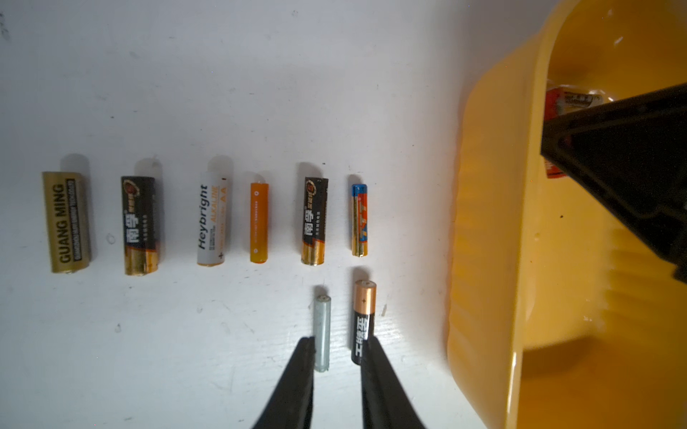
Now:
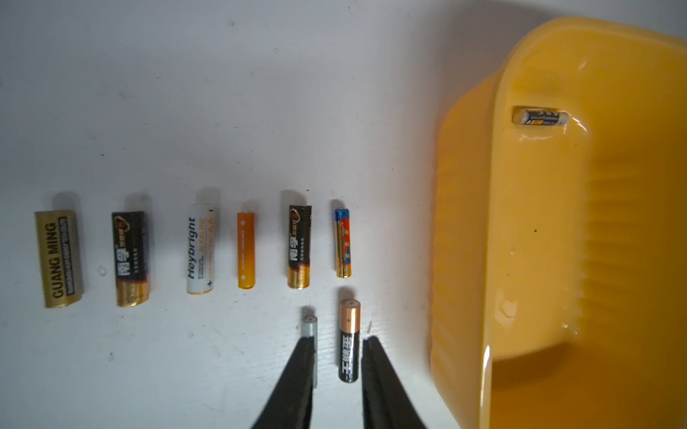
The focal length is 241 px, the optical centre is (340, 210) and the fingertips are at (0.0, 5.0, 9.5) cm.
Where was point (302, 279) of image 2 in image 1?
[317, 255]
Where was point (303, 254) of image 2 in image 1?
[319, 228]
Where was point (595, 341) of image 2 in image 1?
[622, 336]
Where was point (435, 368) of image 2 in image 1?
[453, 357]
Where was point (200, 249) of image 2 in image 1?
[212, 218]
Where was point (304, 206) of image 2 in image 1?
[321, 179]
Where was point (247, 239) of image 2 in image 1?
[261, 211]
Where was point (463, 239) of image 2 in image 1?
[491, 216]
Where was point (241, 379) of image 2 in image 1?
[251, 358]
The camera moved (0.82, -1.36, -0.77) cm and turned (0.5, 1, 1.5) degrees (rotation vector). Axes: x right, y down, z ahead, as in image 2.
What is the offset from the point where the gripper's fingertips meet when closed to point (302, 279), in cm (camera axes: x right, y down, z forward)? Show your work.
Match in image 1: (317, 255)
Lens distortion: small
Without the rotation = (317, 255) rotated by (-0.5, -1, -1.5) degrees = (314, 258)
Shift in y = 258 - 279 = -21 px
Pixels from centre = 258 - 210 = 48 px
Depth = (focal length * move down - pixels from centre * move ahead) / shift = (241 * (-1.36) - 48 * (-0.77)) / (-21) = (-327.76 - (-36.96)) / (-21) = -290.8 / (-21) = 13.8 cm
Right of the camera: about -2.2 cm
Down from the camera: about 3.7 cm
From the fingertips = (right, down, depth) - fingertips = (-2.2, 3.7, 13.8) - (0.0, 5.0, 9.5) = (-2.2, -1.3, 4.3) cm
Is that point where the fingertips would close? no
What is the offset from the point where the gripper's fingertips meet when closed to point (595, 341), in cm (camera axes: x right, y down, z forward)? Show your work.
Match in image 1: (622, 336)
Lens distortion: small
Without the rotation = (622, 336) rotated by (-0.5, -1, -1.5) degrees = (617, 329)
Shift in x = 617 - 595 = 22 px
Pixels from centre = 617 - 340 = 277 px
Depth = (focal length * move right - pixels from centre * move ahead) / shift = (241 * 0.82 - 277 * (-0.77)) / 22 = (197.62 - (-213.29)) / 22 = 410.91 / 22 = 18.7 cm
Right of the camera: about 19.9 cm
Down from the camera: about 9.6 cm
From the fingertips = (right, down, depth) - fingertips = (19.9, 9.6, 18.7) - (0.0, 5.0, 9.5) = (19.9, 4.6, 9.2) cm
Is that point where the fingertips would close? no
